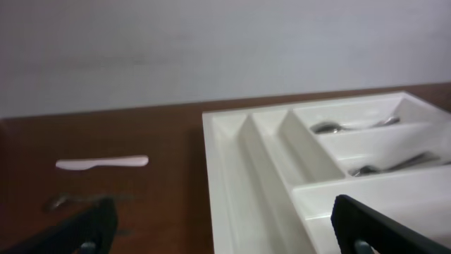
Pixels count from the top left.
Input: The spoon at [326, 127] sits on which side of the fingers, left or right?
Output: Right
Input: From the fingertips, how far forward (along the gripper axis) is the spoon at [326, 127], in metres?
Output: Around 0.34 metres
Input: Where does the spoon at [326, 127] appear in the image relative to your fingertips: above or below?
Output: Above
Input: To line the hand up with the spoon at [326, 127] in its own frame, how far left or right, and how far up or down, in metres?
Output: Right by 0.20 metres, then down by 0.13 metres
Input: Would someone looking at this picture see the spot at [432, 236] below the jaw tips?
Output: Yes
